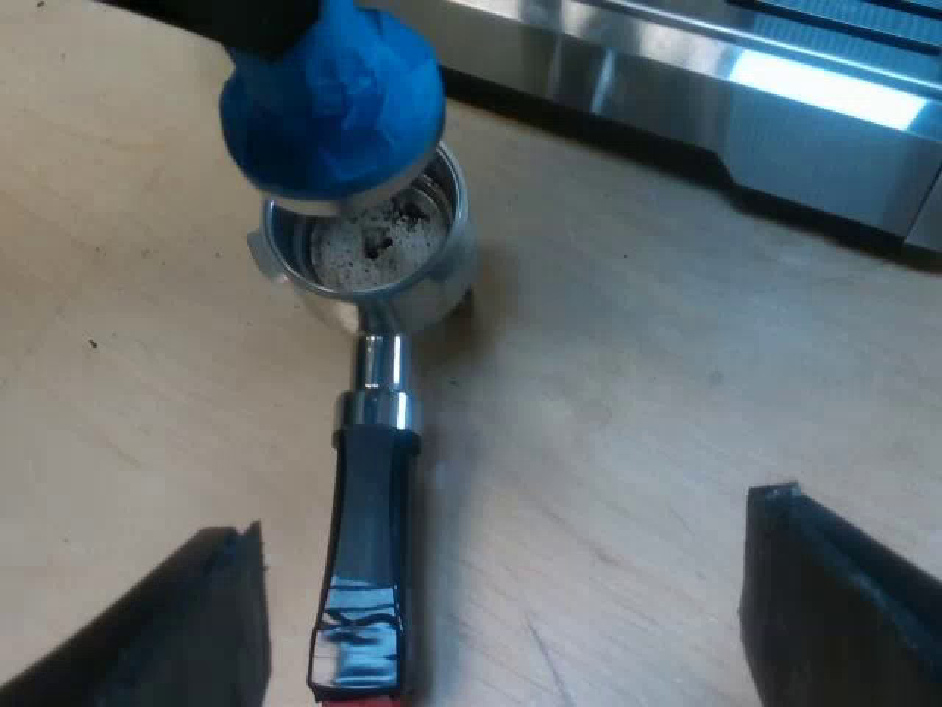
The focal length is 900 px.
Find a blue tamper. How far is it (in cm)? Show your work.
Location: (333, 97)
Edge pixels: (232, 160), (432, 49)
Size in the image = √((432 - 232)² + (160 - 49)²) = 229 px
True size ≈ 5.0 cm
Distance from the camera = focal length · true size / size in the image = 900 · 5.0 / 229 = 19.7 cm
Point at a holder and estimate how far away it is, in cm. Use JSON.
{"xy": [368, 442], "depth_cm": 25.2}
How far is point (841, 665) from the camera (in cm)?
8.8
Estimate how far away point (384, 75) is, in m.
0.19
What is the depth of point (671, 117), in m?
0.30
